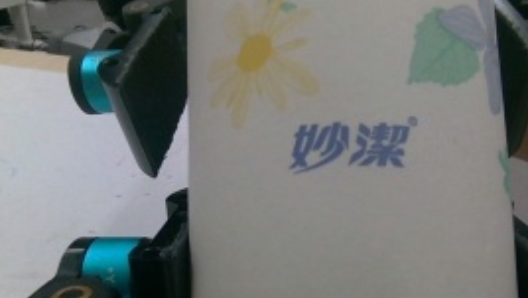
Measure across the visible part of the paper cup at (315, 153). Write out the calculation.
Real span ≈ 5.6 cm
Edge pixels: (191, 155), (506, 150)
Span in pixels = √((506 − 191)² + (155 − 150)²) = 315 px
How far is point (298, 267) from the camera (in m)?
0.07
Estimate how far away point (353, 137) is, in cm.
6.5
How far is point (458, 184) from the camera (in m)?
0.07
